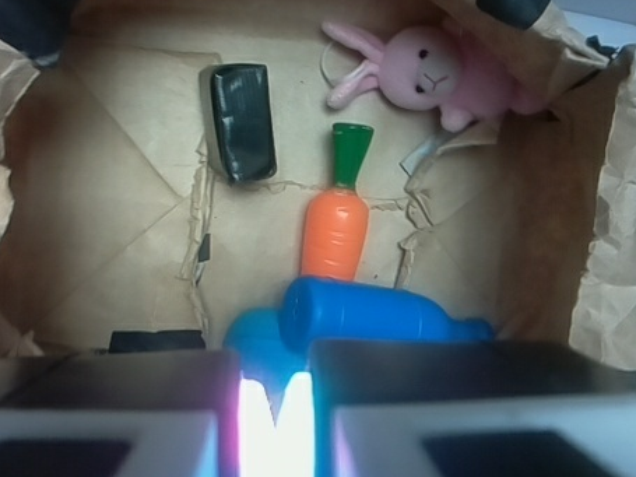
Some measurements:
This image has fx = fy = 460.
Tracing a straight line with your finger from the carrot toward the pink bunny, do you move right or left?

right

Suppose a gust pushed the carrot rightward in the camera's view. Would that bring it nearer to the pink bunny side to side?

yes

